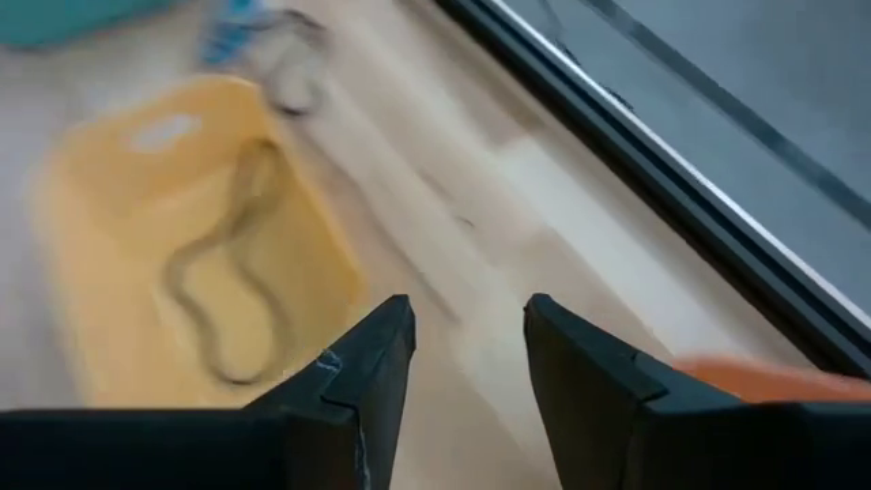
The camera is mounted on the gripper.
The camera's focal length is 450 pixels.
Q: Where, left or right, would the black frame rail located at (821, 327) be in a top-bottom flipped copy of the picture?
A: Right
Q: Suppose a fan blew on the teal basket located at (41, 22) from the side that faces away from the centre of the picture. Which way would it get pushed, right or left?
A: Right
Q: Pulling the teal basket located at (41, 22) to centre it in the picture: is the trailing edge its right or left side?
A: Left
